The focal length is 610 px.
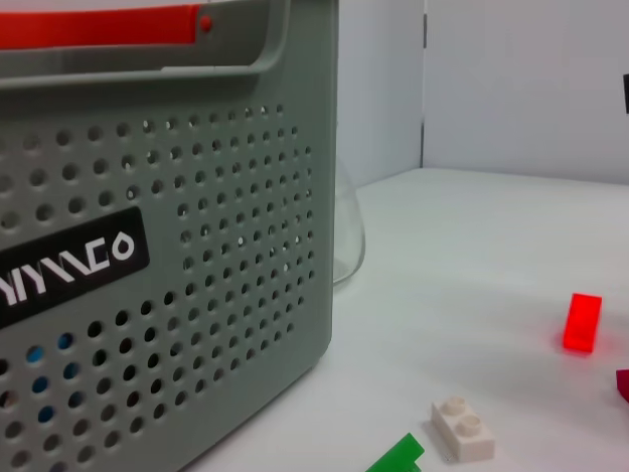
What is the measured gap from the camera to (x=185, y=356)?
23.1 cm

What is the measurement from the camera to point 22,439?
0.600 feet

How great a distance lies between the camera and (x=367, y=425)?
283mm

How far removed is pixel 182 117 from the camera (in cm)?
21.4

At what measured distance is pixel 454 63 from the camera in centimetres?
83.1

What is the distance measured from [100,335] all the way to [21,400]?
0.096ft

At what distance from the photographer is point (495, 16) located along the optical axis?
78.6 cm

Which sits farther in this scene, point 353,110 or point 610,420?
point 353,110

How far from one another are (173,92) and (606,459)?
224 millimetres

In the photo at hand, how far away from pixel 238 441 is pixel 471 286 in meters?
0.232

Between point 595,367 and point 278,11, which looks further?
point 595,367

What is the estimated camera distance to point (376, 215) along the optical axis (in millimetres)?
643

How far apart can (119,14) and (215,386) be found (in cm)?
27.9

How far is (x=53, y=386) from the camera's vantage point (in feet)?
0.618

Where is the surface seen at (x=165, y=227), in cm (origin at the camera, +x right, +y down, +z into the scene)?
(-5.2, -0.3, 21.5)

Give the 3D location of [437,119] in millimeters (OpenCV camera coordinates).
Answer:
(172, -164, 865)

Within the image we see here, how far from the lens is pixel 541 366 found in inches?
12.99

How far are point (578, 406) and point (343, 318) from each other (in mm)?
149

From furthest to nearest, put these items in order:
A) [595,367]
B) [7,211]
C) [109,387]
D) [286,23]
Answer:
[595,367]
[286,23]
[109,387]
[7,211]

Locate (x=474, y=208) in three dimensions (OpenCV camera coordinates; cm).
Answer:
(17.0, -2.9, 65.7)

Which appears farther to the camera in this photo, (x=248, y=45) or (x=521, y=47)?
(x=521, y=47)

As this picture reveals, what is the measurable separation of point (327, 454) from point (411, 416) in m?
0.048

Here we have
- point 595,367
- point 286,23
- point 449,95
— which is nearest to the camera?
point 286,23
